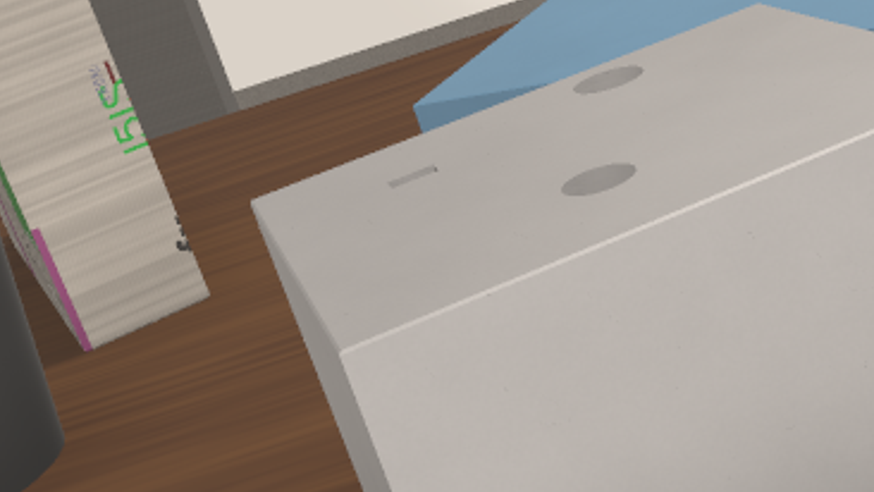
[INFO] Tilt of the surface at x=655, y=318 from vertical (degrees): 0
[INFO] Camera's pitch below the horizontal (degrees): 19
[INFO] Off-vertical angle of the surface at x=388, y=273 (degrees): 90
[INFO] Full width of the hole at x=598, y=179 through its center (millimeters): 13
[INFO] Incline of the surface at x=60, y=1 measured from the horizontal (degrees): 90
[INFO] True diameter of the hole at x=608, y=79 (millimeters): 15
